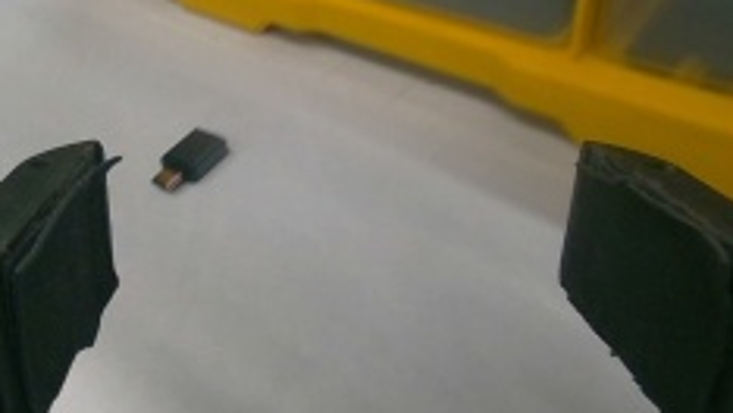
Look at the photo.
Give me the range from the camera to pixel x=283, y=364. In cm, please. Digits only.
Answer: 16.9
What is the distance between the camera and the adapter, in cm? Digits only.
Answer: 21.8
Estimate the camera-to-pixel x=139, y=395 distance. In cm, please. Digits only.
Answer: 16.4
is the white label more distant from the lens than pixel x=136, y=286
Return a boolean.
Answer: no white label visible
